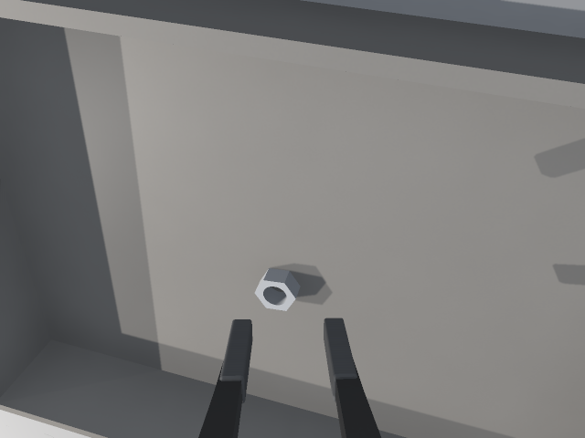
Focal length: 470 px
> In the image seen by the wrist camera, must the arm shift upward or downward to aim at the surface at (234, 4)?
up
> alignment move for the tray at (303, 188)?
0.6 centimetres to the right / 3.4 centimetres up
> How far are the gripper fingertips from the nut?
6.6 centimetres
